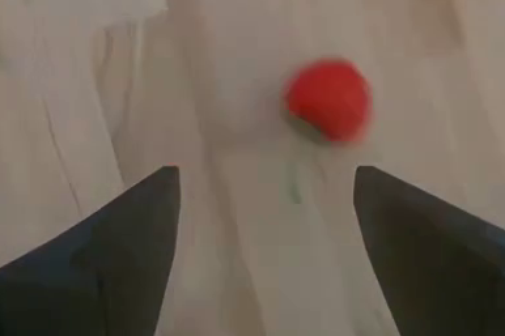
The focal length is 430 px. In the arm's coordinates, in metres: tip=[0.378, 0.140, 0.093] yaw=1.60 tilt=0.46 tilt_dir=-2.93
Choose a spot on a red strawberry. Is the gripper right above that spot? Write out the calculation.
Red strawberry: at (329, 101)
Going straight down, the gripper lands at: (273, 161)
Error right in the image: about 0.024 m
Error up in the image: about 0.027 m
Image right, in the arm's axes = (cos(yaw), sin(yaw)) = (cos(1.60), sin(1.60)) = (-0.029, 1.000)
Image up, in the arm's axes = (-sin(yaw), cos(yaw)) = (-1.000, -0.029)
Move = error right * image right + error up * image up = 0.024 * (-0.029, 1.000) + 0.027 * (-1.000, -0.029) = (-0.028, 0.023) m
Target = tip + move = (0.378, 0.140) + (-0.028, 0.023) = (0.350, 0.163) m
Length of the move = sqrt((-0.028)^2 + 0.023^2) = 0.036 m
Lined up (within 0.02 m)? 0.036 >= 0.02, so no
